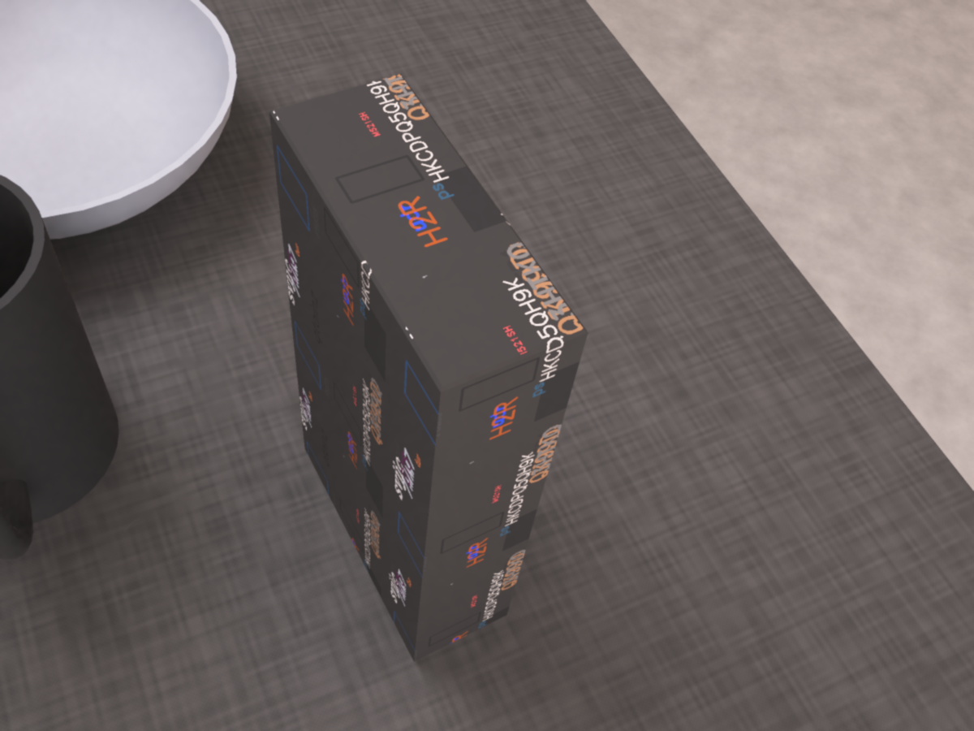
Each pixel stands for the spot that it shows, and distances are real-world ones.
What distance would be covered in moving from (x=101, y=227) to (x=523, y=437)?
0.244 m

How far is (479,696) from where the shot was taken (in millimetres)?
347

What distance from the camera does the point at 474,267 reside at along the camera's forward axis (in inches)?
9.18

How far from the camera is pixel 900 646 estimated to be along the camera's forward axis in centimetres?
37.1

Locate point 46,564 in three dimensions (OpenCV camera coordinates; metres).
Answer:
(-0.154, 0.069, 0.359)

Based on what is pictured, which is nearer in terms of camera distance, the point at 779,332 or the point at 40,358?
the point at 40,358

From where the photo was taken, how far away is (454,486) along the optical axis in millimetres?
254

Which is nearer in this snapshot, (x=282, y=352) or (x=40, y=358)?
(x=40, y=358)

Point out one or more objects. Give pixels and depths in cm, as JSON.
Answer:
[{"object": "box", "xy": [419, 355], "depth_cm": 21.9}]

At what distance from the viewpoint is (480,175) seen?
1.597 ft

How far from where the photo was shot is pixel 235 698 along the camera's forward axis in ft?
1.113

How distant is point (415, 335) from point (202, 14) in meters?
0.309

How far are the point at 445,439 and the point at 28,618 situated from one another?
199 mm

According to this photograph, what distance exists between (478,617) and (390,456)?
99mm

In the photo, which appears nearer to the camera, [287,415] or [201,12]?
[287,415]

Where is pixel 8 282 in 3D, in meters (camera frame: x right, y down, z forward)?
(-0.166, -0.029, 0.358)

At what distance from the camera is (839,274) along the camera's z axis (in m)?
1.466

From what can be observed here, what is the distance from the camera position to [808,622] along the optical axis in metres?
0.373
